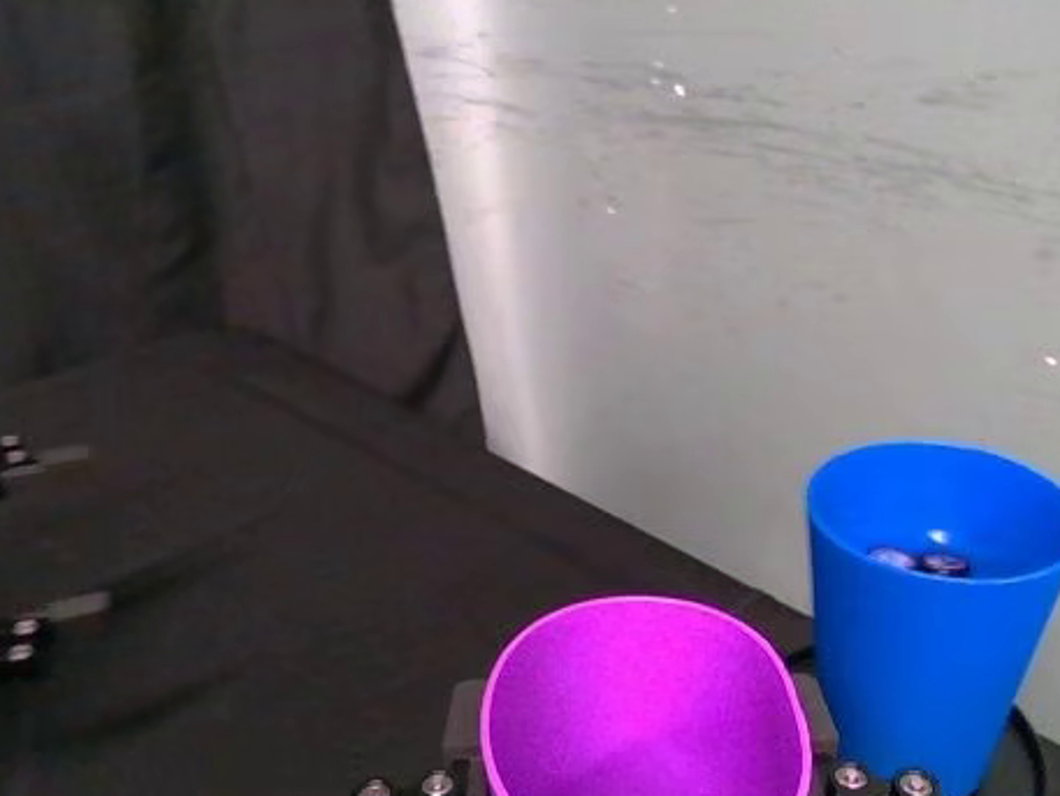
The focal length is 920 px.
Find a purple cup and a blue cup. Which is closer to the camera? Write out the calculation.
Purple cup: pixel (645, 729), depth: about 17.4 cm
Blue cup: pixel (924, 655), depth: about 20.5 cm
Depths: 17.4 < 20.5
Answer: purple cup
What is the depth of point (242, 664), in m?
0.438
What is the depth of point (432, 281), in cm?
89.7
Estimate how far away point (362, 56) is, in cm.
80.3
